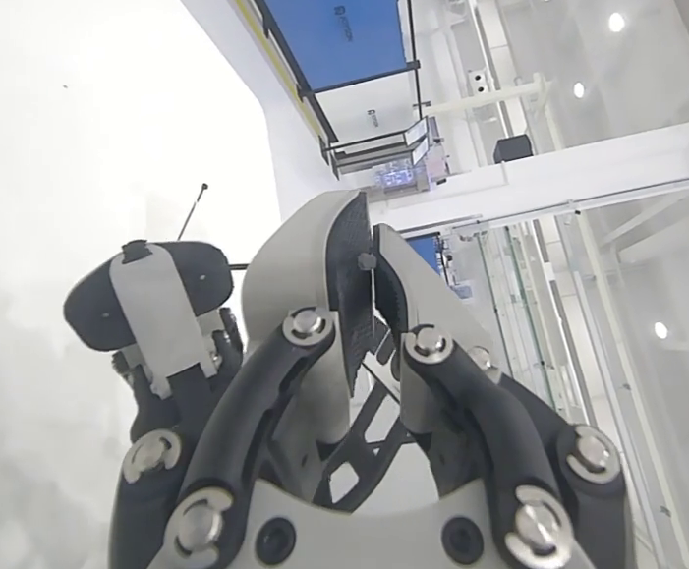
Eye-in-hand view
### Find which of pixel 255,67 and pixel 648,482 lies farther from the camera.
Pixel 648,482.

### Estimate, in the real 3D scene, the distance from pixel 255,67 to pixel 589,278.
4.40 meters.

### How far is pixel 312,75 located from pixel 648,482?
5.01 meters.

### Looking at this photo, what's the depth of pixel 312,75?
3.04 meters.

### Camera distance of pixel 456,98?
4.88 meters.

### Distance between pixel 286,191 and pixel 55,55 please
2.36 meters.

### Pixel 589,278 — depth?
4.99 meters.

